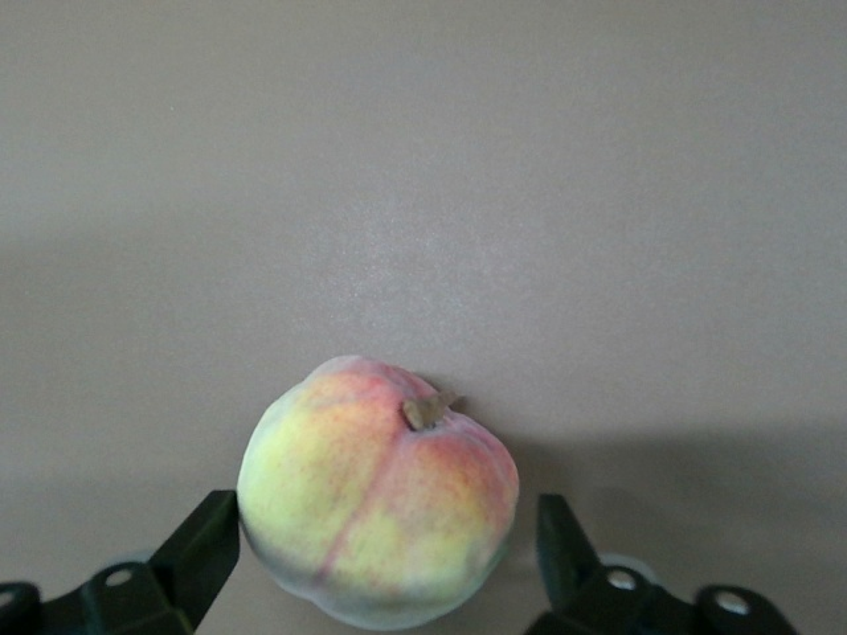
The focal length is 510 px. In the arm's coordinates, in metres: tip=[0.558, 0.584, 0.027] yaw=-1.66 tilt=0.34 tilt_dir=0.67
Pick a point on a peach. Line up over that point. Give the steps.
Peach: at (377, 491)
Spot straight below the gripper: (393, 505)
Gap right in the image ≈ 0.008 m (measured parallel to the ground, though from here the point appears left of the landing spot)
Gap up in the image ≈ 0.013 m
Image right, in the arm's axes = (cos(yaw), sin(yaw)) = (cos(-1.66), sin(-1.66)) = (-0.089, -0.996)
Image up, in the arm's axes = (-sin(yaw), cos(yaw)) = (0.996, -0.089)
Move = gap right × image right + gap up × image up = 0.008 × (-0.089, -0.996) + 0.013 × (0.996, -0.089) = (0.012, -0.009) m
Target = tip + move = (0.558, 0.584) + (0.012, -0.009) = (0.570, 0.575) m
Length of the move = √(0.012² + (-0.009)²) = 0.015 m
Already lined up (within 0.02 m)? 0.015 < 0.02, so yes
